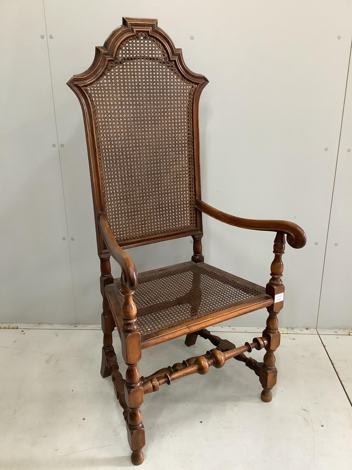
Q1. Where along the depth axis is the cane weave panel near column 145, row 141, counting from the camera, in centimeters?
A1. ~155.3 centimeters

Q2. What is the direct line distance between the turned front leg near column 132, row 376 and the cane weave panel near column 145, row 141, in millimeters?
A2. ~746 millimeters

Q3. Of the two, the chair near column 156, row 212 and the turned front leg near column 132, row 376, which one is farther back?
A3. The chair

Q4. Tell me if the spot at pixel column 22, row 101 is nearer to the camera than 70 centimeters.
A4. No

